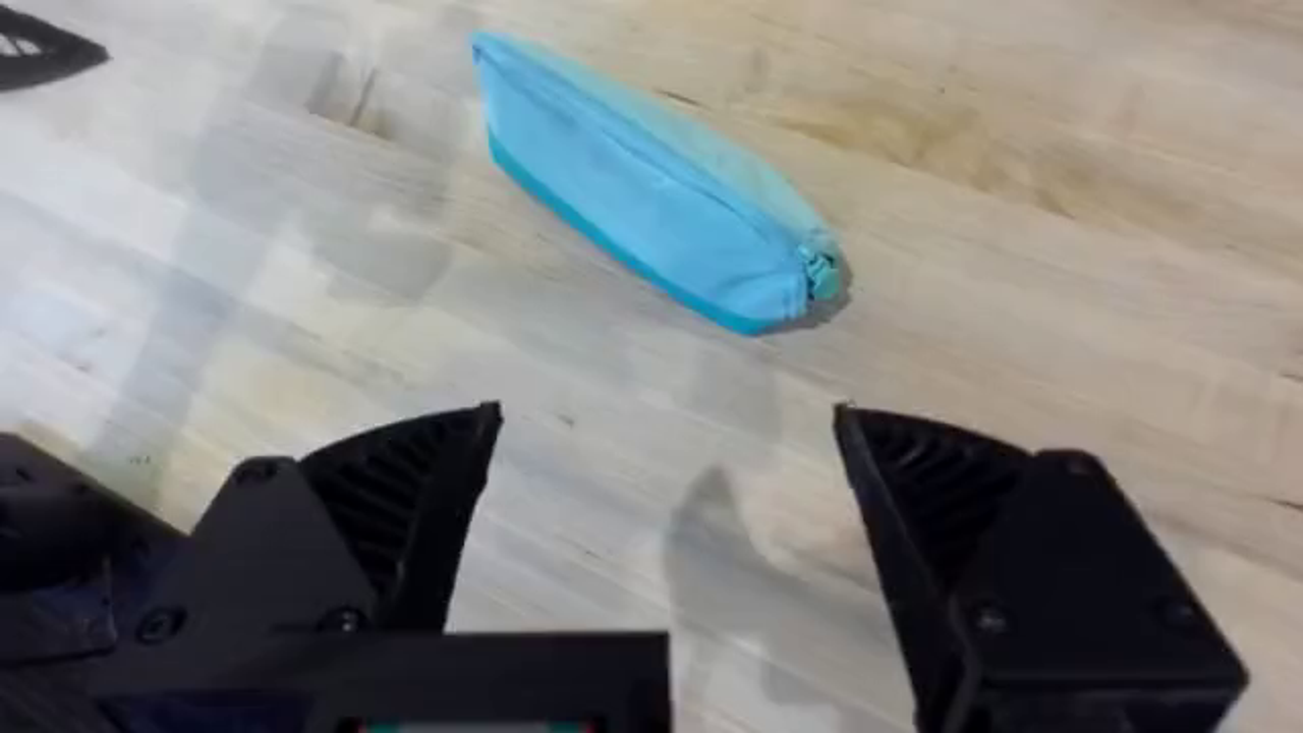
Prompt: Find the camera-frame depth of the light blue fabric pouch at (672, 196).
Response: It's about 36.9 centimeters away.

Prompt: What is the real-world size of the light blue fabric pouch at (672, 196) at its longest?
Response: My estimate is 23.5 centimeters.

